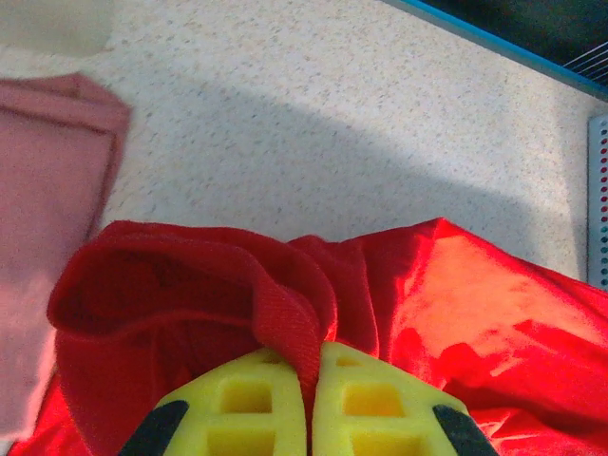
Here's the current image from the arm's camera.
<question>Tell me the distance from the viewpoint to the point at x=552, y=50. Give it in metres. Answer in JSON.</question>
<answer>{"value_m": 0.546}</answer>
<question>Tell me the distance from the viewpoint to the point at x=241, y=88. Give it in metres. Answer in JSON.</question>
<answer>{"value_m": 0.346}</answer>
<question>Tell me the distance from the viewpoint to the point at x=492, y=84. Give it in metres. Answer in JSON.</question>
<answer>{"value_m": 0.487}</answer>
